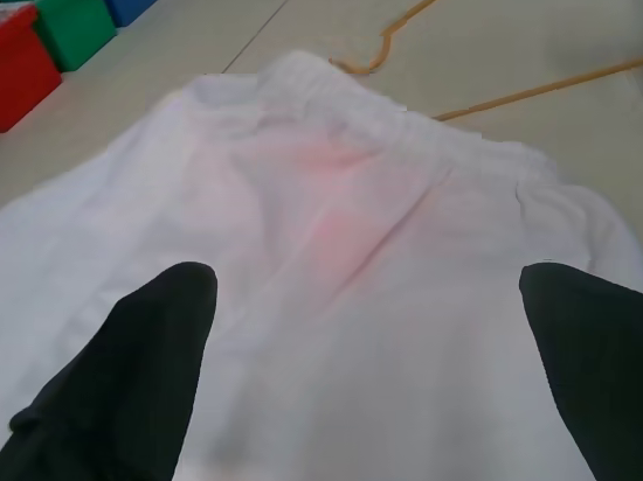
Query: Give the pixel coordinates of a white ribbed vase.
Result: Can't see any white ribbed vase
Query: Would you say point (144, 375) or the waistband @ (361, 109) is farther from the camera?
Result: waistband @ (361, 109)
Query: Range to point (352, 326) (centimetres)? Number only.
Result: 21.4
